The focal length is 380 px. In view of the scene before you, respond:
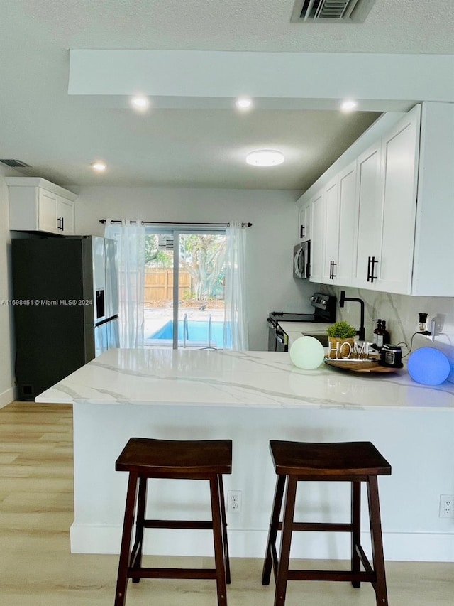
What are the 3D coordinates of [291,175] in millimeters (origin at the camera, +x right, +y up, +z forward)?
(668, 1329, 3930)

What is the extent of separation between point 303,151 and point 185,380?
7.32 ft

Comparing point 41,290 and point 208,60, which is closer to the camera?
point 208,60

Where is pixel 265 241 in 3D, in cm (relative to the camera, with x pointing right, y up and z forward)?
(48, 76, 471)

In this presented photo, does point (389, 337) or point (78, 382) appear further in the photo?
point (389, 337)

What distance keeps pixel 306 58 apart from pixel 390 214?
0.88m

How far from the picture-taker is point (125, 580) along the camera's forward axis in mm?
1459

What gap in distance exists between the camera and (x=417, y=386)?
5.99 feet

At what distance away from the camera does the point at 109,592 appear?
1.71 m

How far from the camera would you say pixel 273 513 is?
67.1 inches

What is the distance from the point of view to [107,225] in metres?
4.59

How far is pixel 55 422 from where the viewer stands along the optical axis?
11.7 ft

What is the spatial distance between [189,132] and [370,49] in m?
1.41

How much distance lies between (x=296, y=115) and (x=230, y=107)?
74 cm

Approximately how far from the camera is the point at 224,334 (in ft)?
15.4

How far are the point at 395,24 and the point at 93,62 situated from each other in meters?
1.30

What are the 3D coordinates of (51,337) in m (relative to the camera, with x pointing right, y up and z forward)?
(-1.87, -0.37, 4.02)

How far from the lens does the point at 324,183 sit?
335 cm

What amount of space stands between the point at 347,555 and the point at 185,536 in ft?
2.78

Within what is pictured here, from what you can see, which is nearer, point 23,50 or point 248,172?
point 23,50

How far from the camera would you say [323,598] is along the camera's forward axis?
5.64 feet

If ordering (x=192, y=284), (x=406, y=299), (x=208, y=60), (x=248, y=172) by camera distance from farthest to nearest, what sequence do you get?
(x=192, y=284) > (x=248, y=172) > (x=406, y=299) > (x=208, y=60)

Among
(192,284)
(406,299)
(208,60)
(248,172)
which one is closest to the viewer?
(208,60)
